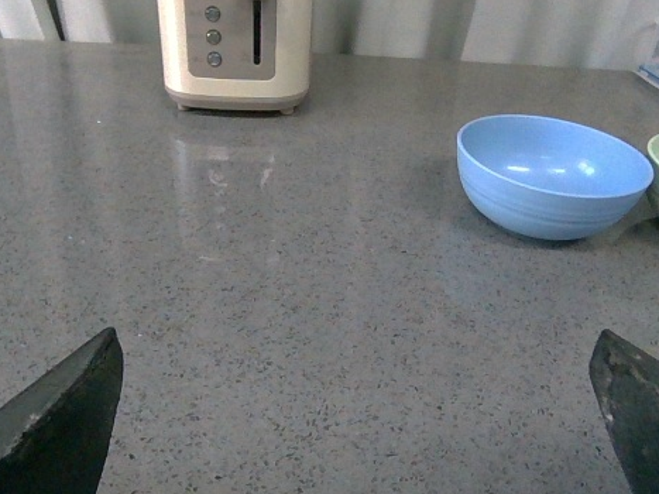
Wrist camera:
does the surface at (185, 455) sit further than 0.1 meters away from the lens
yep
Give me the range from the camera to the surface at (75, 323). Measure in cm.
~31.2 centimeters
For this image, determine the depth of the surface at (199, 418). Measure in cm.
~26.5 centimeters
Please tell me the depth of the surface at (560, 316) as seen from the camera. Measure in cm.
~34.7 centimeters
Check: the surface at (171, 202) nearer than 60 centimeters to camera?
yep
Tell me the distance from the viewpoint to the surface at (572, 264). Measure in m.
~0.394 meters
